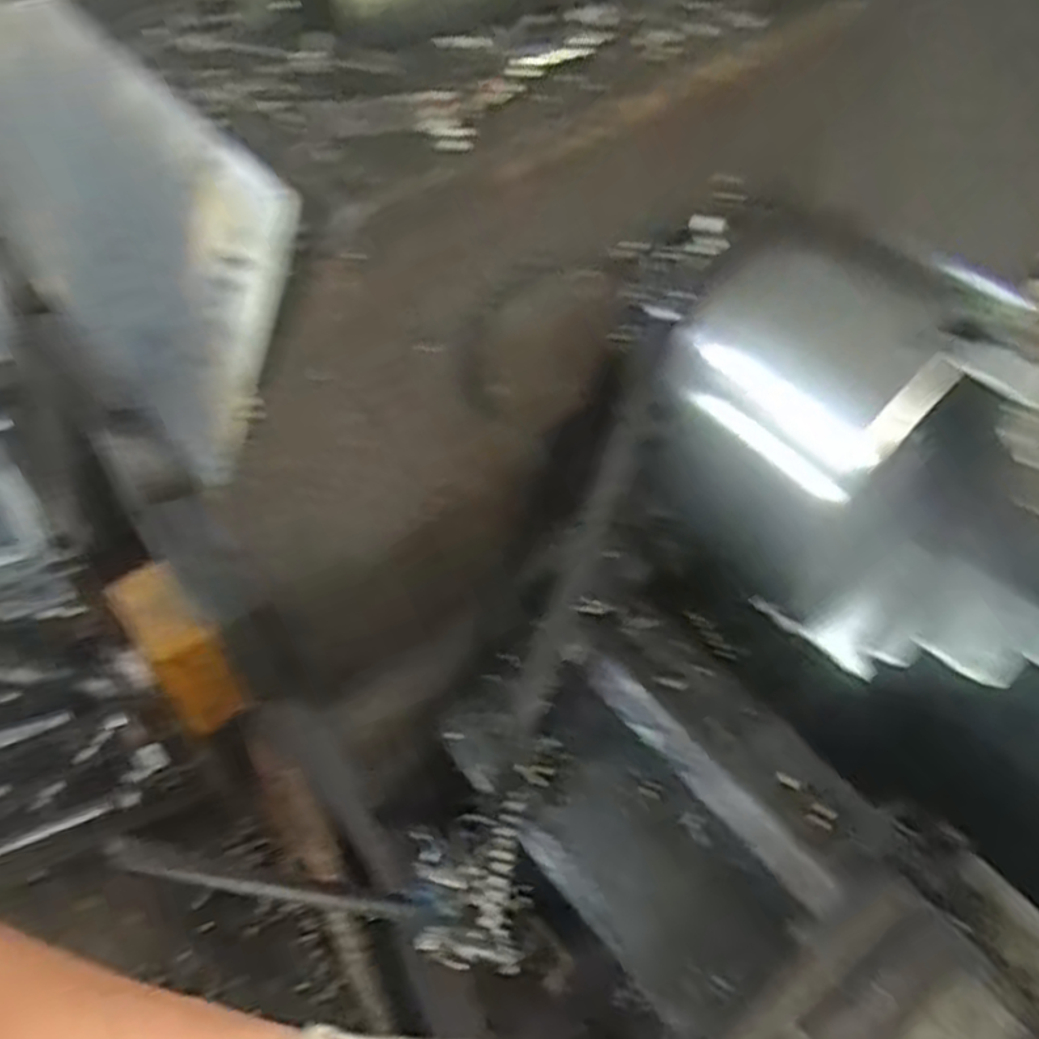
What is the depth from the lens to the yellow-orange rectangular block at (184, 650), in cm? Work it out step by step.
Opposite edges: (134, 570), (227, 725)
True span across the view ≈ 10.5 cm
Span in the image = sqrt((227 - 134)^2 + (725 - 570)^2) = 181 px
Focal length ≈ 970 px
Distance from the camera = focal length * true span / span in the image = 970 * 10.5 / 181 = 56.3 cm
